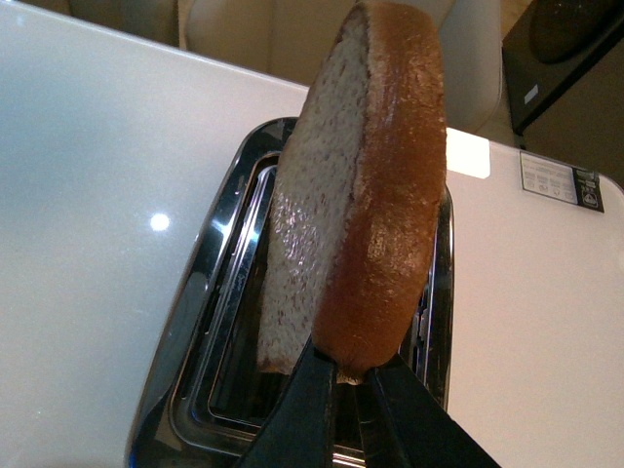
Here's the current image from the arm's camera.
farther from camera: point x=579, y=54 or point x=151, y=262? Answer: It's point x=579, y=54.
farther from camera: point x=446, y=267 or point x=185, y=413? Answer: It's point x=446, y=267.
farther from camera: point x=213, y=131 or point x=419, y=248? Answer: It's point x=213, y=131.
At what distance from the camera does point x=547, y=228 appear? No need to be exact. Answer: Roughly 53cm.
